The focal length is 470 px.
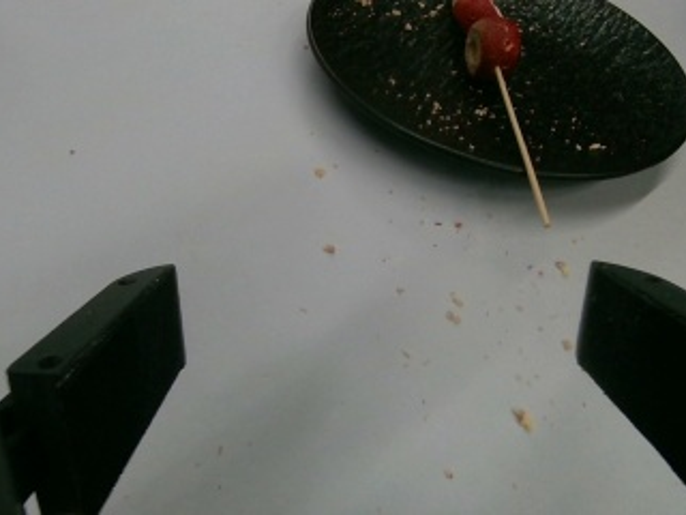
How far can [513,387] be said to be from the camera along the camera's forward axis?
0.532 feet

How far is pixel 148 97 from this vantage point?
0.225 meters

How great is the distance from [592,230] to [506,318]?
69 mm

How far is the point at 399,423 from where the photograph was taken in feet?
0.493

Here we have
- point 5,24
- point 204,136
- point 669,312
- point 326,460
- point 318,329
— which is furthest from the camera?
point 5,24

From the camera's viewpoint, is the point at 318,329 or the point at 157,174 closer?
the point at 318,329

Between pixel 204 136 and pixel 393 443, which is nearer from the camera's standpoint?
pixel 393 443

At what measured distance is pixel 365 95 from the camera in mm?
213

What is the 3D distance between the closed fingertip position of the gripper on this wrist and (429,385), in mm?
62

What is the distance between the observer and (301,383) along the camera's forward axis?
154 mm

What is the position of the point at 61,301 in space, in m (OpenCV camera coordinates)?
(-0.098, 0.015, 0.159)

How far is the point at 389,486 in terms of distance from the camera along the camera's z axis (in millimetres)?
139

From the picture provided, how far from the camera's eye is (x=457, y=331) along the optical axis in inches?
6.78

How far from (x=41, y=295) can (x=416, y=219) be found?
0.146 m

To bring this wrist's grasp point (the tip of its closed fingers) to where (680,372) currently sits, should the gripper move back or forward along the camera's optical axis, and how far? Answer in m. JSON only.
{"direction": "back", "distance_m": 0.040}

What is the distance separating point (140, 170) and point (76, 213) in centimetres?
3.2

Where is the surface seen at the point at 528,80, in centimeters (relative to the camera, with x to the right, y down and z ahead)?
(10.3, -9.9, 26.1)

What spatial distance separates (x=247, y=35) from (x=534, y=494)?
0.261m

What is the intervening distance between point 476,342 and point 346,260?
0.058 m

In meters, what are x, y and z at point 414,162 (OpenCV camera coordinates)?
(0.034, -0.045, 0.222)

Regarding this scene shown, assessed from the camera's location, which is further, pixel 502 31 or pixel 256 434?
pixel 502 31

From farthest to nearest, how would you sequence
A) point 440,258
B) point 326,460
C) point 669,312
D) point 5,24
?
1. point 5,24
2. point 440,258
3. point 326,460
4. point 669,312

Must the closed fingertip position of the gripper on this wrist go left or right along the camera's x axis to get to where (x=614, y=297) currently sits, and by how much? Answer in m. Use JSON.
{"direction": "right", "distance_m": 0.044}

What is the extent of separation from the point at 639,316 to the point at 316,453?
98 millimetres

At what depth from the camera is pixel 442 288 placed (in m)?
0.183

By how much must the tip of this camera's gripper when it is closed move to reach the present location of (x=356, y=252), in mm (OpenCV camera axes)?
(-2, -10, 73)

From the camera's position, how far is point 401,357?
164mm
